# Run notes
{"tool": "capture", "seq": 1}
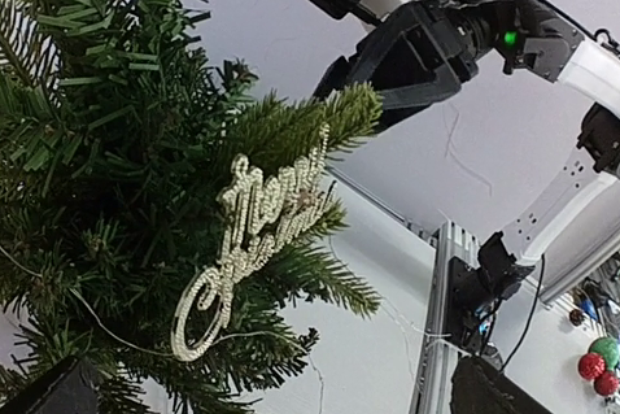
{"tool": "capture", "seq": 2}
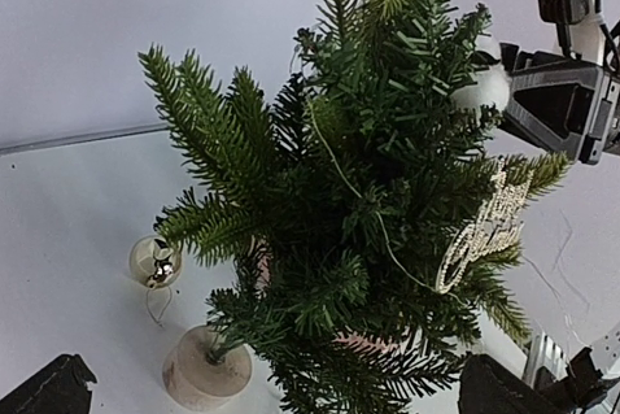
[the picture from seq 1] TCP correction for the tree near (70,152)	Left by 6.5 cm, up by 3.4 cm.
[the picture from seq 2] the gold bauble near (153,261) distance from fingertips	36.4 cm.
